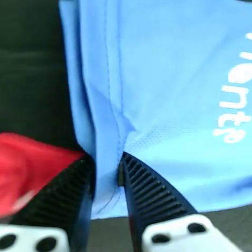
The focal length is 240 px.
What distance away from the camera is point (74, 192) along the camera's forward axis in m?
0.101

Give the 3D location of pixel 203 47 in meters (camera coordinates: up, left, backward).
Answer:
(0.046, -0.045, -0.136)

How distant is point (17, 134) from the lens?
16.1 cm

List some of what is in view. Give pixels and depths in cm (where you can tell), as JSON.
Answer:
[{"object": "red cloth", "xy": [10, 168]}, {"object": "blue shirt", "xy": [178, 104], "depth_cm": 14.8}]

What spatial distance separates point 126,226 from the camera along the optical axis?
0.200 m

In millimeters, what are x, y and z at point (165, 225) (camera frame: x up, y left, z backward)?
(-34, -14, -82)

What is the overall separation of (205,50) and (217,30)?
0.013 meters

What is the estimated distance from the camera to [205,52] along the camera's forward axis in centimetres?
13.8

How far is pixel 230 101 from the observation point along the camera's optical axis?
6.00 inches

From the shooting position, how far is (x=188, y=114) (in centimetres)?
15.1

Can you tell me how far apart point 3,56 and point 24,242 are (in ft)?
0.353

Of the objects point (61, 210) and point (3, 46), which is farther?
point (3, 46)

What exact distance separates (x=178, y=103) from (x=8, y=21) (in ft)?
0.349

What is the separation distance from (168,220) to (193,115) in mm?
82

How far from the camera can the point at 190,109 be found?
150 mm

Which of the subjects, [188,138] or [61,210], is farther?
[188,138]

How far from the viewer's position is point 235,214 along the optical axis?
210 mm
